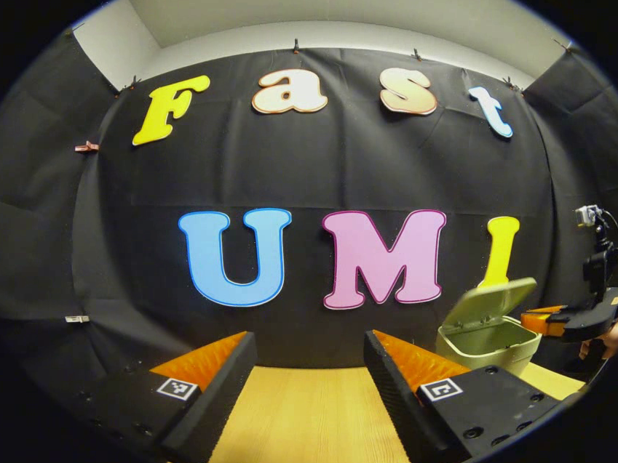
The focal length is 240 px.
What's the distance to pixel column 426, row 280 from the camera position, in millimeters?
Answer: It's 617 mm away.
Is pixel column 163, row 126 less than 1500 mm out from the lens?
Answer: yep
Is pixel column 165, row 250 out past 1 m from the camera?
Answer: nope
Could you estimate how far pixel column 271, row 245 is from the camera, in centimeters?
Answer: Roughly 62.3 cm.
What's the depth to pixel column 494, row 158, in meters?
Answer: 0.602 m or so.
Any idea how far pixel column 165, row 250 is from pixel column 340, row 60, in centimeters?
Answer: My estimate is 94.7 cm.
